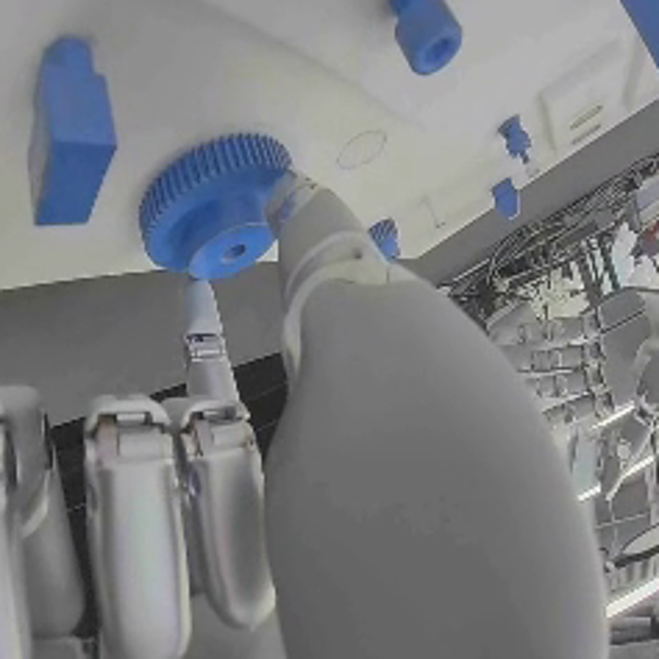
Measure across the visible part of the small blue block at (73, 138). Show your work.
True size ≈ 3.2 cm
Endpoints: (73, 37), (73, 223)
Size in pixels = 223 - 37 = 186 px
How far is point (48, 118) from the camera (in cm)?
5.3
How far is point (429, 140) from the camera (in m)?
0.164
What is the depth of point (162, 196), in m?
0.109
